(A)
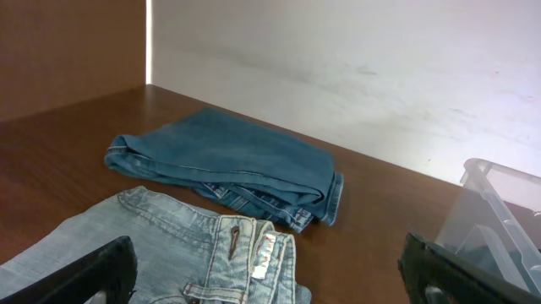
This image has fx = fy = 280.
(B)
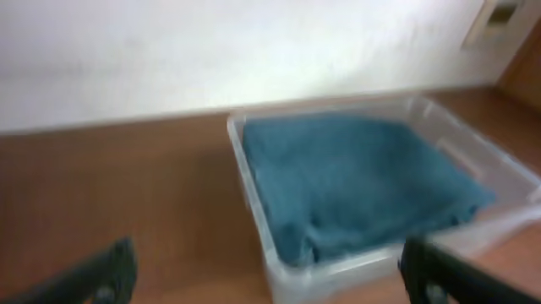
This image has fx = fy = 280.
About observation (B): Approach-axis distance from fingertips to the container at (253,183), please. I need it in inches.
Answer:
8.3
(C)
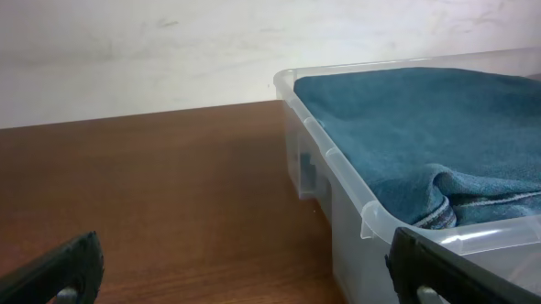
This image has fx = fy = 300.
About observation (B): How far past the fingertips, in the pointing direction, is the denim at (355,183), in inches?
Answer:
9.3
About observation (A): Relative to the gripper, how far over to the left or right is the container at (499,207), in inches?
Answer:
8.3 to the right
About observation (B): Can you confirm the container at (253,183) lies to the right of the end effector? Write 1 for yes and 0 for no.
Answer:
0
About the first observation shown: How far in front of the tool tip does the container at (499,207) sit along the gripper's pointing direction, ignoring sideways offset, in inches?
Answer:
5.2
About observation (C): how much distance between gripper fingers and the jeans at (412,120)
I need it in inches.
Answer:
9.8
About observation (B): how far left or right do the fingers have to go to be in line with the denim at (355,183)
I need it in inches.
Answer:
4.3 to the right
